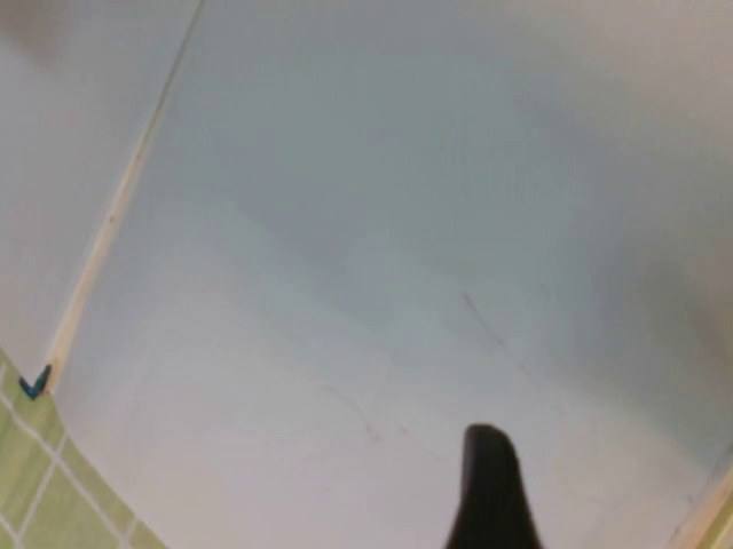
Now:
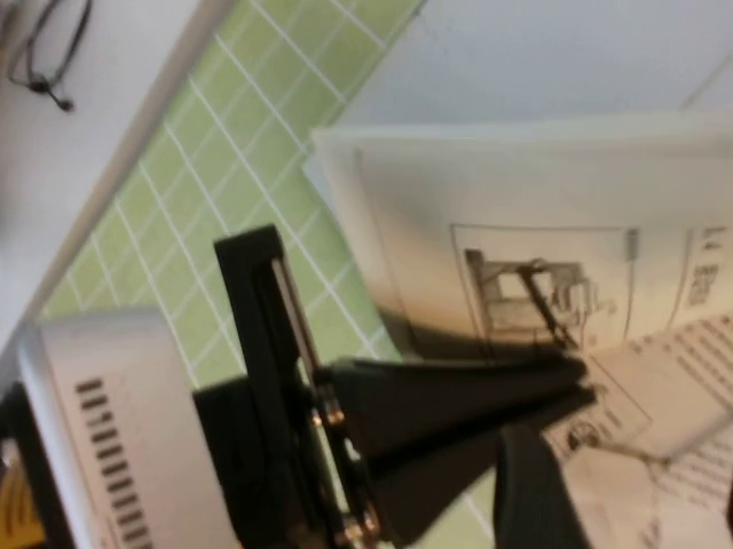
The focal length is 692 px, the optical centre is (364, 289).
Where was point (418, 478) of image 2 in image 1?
out of view
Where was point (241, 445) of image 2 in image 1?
out of view
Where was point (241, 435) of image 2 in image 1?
out of view
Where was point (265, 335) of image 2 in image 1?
out of view
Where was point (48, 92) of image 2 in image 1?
out of view
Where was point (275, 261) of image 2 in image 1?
out of view
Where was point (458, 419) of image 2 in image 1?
out of view
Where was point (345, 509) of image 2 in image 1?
out of view
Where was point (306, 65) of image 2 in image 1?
out of view
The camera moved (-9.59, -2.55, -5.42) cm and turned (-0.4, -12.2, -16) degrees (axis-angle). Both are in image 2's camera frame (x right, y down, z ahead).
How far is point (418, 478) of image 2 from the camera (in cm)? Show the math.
In image 1: out of view, so can't triangulate
Estimated depth ~ 18.3 cm
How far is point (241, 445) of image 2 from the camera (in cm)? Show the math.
In image 1: out of view, so can't triangulate
Estimated depth ~ 16.9 cm
